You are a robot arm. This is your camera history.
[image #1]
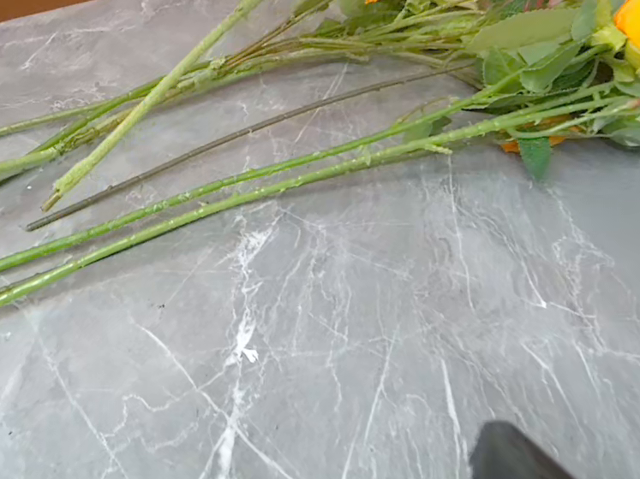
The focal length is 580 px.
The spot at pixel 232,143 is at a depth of 0.400 m.
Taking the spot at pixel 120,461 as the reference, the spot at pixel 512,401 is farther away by 0.045 m.
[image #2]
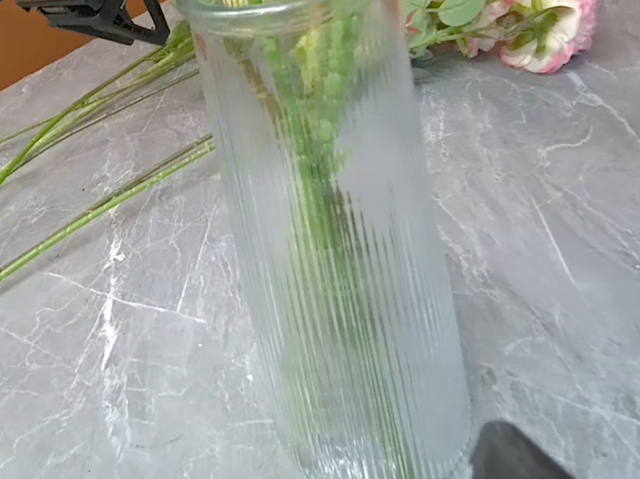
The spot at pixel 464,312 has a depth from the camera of 0.329 m.
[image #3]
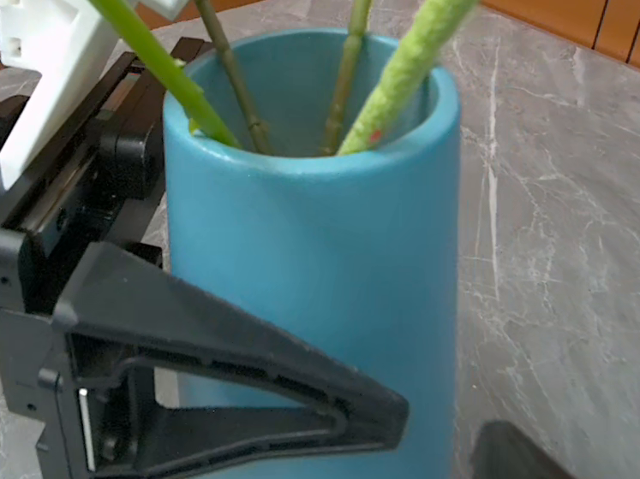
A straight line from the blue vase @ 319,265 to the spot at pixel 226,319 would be 0.024 m long.
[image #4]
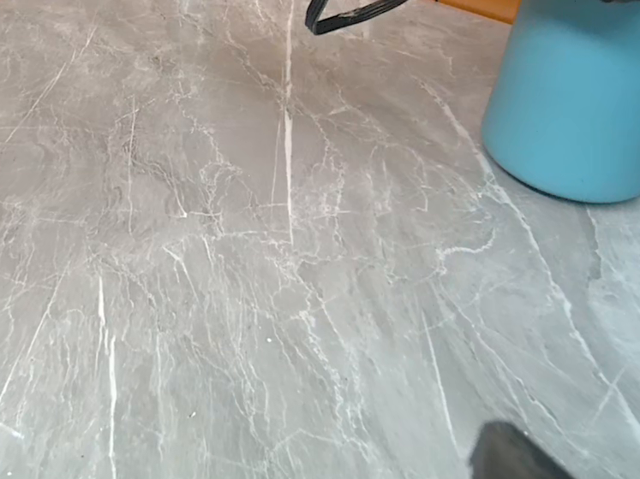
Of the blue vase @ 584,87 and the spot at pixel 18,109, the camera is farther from the spot at pixel 18,109.
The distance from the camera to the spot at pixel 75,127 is 0.419 m.
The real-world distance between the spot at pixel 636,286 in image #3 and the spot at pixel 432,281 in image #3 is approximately 0.305 m.
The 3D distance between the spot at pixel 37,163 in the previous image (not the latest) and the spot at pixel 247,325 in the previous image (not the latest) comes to 0.071 m.
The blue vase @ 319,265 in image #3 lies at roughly 0.136 m from the camera.
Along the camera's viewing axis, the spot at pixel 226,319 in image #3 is 0.134 m out.
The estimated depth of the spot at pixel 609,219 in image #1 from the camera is 0.388 m.
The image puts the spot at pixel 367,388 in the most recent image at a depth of 0.297 m.
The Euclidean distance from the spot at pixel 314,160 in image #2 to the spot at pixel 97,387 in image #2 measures 0.214 m.
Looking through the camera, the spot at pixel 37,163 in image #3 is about 0.145 m away.
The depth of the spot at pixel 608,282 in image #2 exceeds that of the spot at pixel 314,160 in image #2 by 0.156 m.
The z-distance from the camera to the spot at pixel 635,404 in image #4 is 0.307 m.
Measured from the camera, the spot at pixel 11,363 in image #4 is 0.285 m away.
